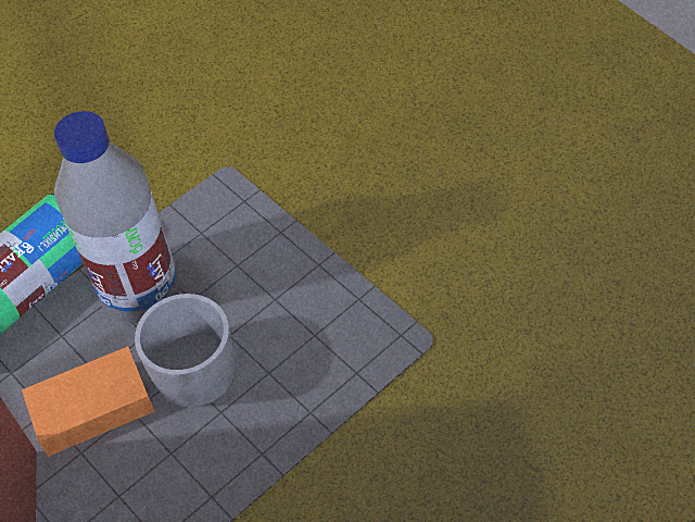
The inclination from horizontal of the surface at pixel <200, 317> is 87 deg.
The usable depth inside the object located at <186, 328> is 4.2 cm.
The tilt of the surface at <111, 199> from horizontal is 64 deg.
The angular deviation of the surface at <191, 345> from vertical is 90 deg.
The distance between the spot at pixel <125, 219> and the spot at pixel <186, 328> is 10.1 cm.
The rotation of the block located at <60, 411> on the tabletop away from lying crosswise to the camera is 25 deg.
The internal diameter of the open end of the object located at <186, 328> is 5.4 cm.
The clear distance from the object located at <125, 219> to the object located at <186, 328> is 2.4 cm.
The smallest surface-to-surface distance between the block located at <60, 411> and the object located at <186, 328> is 0.5 cm.
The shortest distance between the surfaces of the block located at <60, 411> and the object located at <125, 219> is 3.2 cm.
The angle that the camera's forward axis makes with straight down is 36 deg.
